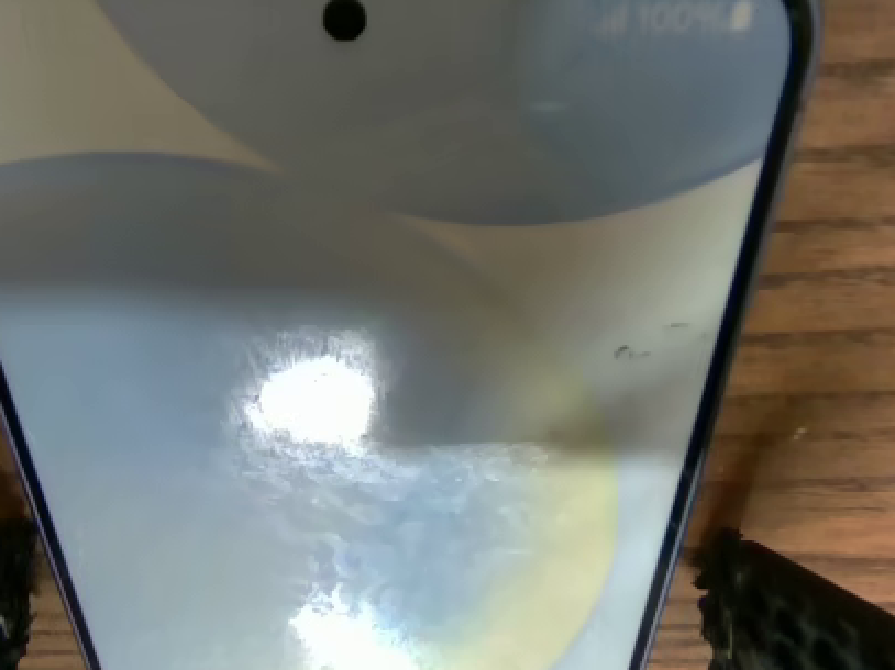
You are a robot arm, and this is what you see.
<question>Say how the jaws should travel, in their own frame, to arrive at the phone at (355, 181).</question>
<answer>Left: 0.1 centimeters / up: 5.4 centimeters / back: 0.6 centimeters</answer>
